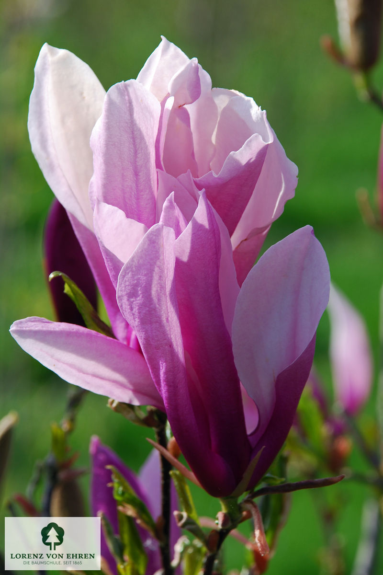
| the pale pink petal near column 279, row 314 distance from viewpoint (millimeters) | 258 |
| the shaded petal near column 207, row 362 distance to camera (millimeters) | 257 |
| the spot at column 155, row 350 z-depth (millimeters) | 253 |
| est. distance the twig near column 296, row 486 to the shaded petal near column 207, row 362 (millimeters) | 43 |
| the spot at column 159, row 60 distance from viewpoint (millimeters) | 268 |
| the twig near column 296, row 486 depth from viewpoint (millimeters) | 262 |
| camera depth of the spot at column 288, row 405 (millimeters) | 263 |
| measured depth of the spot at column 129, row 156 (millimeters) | 259 |
